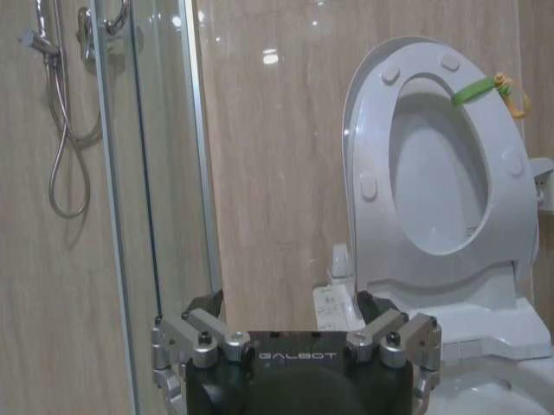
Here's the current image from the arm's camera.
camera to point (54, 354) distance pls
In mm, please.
About 987 millimetres from the camera.
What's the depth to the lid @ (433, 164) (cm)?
Somewhere near 67.2 centimetres.
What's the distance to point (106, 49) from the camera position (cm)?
The camera is 55.3 centimetres from point (106, 49).
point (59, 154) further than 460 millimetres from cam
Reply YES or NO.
YES
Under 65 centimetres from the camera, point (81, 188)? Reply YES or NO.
NO
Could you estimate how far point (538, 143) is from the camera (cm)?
Approximately 90.8 centimetres.
